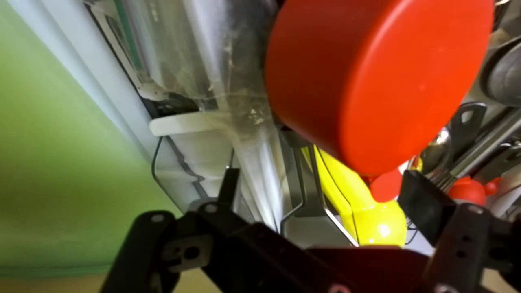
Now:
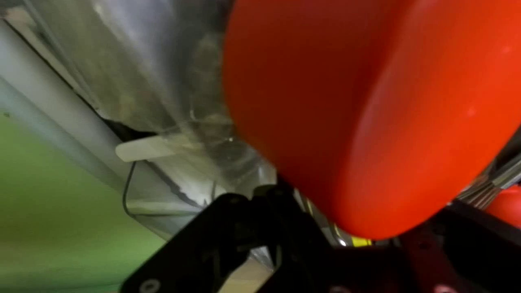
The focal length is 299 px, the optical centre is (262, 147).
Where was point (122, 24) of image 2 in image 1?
[198, 17]
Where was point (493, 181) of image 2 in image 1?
[450, 172]
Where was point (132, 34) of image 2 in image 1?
[203, 25]
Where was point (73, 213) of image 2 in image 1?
[103, 178]
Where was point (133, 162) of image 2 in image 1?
[160, 138]
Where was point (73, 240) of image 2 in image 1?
[94, 208]
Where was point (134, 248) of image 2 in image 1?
hidden
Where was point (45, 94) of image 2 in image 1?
[105, 71]
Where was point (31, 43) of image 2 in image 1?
[102, 30]
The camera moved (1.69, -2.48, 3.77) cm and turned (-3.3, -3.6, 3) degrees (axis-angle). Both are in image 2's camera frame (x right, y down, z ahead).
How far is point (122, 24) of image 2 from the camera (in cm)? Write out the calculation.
Match in image 1: (198, 17)
Lens distortion: small
Without the rotation = (198, 17) rotated by (3.3, 3.6, -3) degrees = (209, 1)
Parallax in x = 209 - 122 = 87 px
Pixels from centre = 209 - 262 = -53 px
Depth = (focal length * move right - pixels from centre * move ahead) / parallax = (299 * 1.69 - (-53) * 3.77) / 87 = (505.31 - (-199.81)) / 87 = 705.12 / 87 = 8.1 cm
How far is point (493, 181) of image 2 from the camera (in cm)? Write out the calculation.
Match in image 1: (450, 172)
Lens distortion: small
Without the rotation = (450, 172) rotated by (3.3, 3.6, -3) degrees = (478, 145)
Parallax in y = 145 - 181 = -36 px
Pixels from centre = 145 - 147 = -2 px
Depth = (focal length * move down - pixels from centre * move ahead) / parallax = (299 * (-2.48) - (-2) * 3.77) / (-36) = (-741.52 - (-7.54)) / (-36) = -733.98 / (-36) = 20.4 cm
